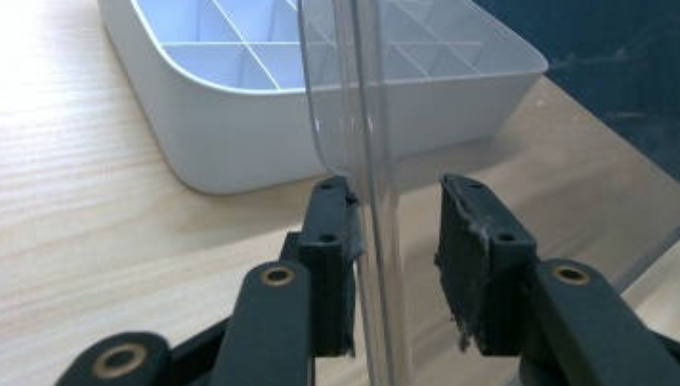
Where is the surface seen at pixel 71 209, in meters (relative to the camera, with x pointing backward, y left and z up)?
(-0.214, 0.133, -0.008)

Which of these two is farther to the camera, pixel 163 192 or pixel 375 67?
pixel 163 192

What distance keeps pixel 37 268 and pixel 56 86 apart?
0.134m

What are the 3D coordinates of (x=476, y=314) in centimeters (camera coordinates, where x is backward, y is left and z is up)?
(-8.0, -2.7, -2.4)

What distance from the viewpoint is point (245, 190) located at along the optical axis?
9.87 inches

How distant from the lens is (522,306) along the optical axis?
7.6 centimetres

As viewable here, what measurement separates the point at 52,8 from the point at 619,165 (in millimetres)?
405

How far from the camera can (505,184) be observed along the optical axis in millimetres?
175

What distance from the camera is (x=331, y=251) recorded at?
3.00 inches

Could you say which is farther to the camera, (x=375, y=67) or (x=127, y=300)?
(x=127, y=300)

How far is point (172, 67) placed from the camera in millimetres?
186

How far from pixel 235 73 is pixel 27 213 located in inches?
5.19

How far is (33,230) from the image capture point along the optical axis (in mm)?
201

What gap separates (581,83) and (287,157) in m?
0.160

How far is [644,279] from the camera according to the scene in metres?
0.319

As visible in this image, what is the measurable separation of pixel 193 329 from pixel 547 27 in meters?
0.205

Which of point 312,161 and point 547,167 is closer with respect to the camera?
point 547,167

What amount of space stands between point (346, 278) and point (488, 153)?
112mm

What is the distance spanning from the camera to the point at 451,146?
0.158 meters

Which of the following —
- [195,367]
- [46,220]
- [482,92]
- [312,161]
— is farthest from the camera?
[312,161]

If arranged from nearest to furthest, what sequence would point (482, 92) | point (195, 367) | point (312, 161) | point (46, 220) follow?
1. point (195, 367)
2. point (482, 92)
3. point (46, 220)
4. point (312, 161)

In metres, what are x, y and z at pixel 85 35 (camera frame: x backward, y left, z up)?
(-0.311, 0.187, 0.116)

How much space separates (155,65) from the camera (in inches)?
8.00
